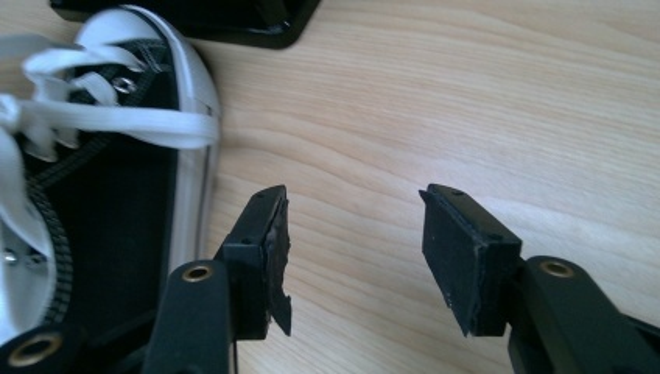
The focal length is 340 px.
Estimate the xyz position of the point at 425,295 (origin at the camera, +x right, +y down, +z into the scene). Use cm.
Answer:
(3.9, 4.4, 13.8)

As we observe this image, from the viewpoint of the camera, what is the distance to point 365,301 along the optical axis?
14.3 cm

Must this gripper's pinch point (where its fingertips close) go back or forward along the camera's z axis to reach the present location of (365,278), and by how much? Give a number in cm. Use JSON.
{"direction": "forward", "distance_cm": 3.5}

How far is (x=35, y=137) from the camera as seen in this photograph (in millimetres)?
120

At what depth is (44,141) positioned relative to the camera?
123 millimetres

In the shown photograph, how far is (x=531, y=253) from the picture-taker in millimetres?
134

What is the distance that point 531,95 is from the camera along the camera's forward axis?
0.528 ft

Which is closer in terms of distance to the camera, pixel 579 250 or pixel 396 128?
pixel 579 250

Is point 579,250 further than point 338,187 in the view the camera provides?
No

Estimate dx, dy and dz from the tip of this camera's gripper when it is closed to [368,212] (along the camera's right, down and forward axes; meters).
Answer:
(0.009, 0.006, 0.047)

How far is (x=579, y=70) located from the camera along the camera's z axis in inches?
6.28

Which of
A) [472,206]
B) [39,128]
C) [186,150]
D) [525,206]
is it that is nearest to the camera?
[472,206]

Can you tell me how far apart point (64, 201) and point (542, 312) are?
0.493 feet

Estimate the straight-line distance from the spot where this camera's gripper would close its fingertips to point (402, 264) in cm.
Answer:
4.8

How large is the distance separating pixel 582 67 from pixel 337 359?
17.4cm

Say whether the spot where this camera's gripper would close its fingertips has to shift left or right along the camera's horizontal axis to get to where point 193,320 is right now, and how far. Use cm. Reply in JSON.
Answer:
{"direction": "left", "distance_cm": 3.1}

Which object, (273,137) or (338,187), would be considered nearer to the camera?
(338,187)

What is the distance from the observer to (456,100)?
0.171 m

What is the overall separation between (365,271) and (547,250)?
0.073 m

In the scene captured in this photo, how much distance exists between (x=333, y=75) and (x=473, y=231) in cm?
15.0

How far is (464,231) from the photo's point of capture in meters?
0.076

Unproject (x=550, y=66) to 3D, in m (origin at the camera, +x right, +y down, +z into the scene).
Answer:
(0.108, -0.059, 0.165)

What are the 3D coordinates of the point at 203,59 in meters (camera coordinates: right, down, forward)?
(-0.090, -0.090, 0.240)

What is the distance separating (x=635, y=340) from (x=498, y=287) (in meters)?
0.024

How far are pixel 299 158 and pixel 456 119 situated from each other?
0.270 feet

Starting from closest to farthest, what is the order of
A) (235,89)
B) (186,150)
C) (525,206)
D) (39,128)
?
(39,128) < (525,206) < (186,150) < (235,89)

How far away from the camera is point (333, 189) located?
6.65 inches
